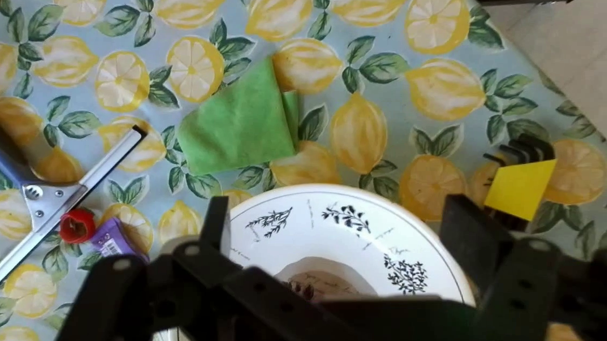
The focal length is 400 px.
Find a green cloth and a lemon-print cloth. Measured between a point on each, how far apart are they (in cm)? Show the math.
Green cloth: pixel (236, 134), depth ≈ 47.8 cm
Lemon-print cloth: pixel (111, 42), depth ≈ 50.6 cm
Offset across the image ≈ 20.0 cm
Depth offset = 50.6 − 47.8 = 2.8 cm
Straight-line distance = √(offset across the image² + depth offset²) = √(20.0² + 2.8²) = 20.2 cm
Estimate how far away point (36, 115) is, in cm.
52.2
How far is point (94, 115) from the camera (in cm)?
51.2
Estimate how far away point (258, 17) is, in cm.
48.3
